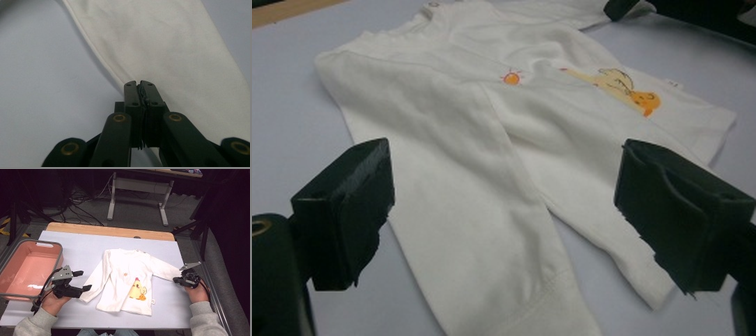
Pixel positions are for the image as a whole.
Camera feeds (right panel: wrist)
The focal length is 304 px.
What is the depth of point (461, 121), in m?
0.21
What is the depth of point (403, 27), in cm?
34.5
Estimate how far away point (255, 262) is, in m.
0.06
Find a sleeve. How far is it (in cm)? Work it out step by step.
Location: (480, 231)
Edge pixels: (392, 226), (521, 166)
Span in pixels = sqrt((521 - 392)^2 + (226 - 166)^2) = 142 px
Physical span: about 9.0 cm
Distance from the camera = focal length * physical span / span in pixels = 304 * 9.0 / 142 = 19.3 cm
